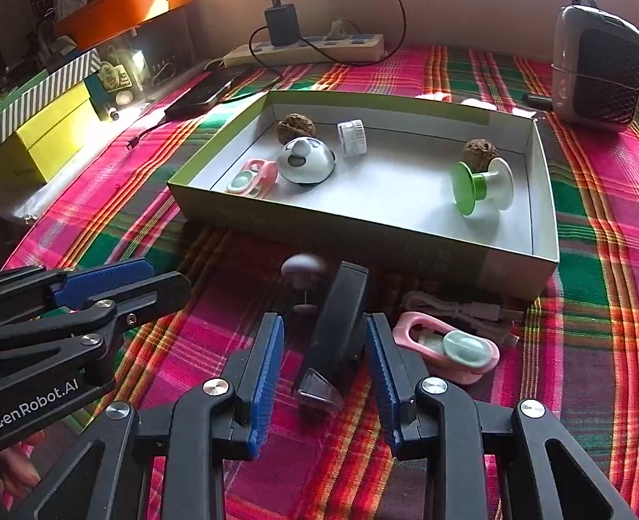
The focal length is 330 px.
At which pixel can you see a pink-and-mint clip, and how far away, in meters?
[253,178], 0.217 meters

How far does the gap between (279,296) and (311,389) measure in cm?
7.0

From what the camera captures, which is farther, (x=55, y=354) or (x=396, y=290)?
(x=396, y=290)

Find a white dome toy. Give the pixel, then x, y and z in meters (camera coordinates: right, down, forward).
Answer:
(306, 160), at (-0.009, -0.070, 0.228)

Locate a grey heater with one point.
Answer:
[597,64]

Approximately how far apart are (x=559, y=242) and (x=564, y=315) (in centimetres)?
5.5

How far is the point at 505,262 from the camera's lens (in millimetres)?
141

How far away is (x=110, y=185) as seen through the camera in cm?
29.9

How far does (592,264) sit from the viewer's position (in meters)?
0.158

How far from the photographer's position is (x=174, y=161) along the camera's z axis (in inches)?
11.79

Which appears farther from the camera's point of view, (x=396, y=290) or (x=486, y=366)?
(x=396, y=290)

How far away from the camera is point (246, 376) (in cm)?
8.6

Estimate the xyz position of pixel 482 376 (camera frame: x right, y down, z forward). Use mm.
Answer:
(77, 56, 137)

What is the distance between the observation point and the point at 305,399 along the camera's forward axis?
125 mm

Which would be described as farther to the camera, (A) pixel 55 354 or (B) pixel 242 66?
(B) pixel 242 66

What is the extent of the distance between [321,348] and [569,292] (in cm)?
14.5

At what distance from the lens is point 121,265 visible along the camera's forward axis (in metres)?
0.151

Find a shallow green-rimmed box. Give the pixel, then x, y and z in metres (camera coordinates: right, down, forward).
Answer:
(356, 223), at (0.018, -0.018, 0.163)

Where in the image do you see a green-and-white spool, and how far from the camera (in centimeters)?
[481,186], 17.9 centimeters

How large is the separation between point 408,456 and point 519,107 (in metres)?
0.360

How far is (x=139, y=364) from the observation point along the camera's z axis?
0.165 metres

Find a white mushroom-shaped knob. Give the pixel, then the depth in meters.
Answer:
[304,271], 0.164 meters

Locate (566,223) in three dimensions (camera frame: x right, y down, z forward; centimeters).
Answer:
(17.0, -2.2, 18.1)
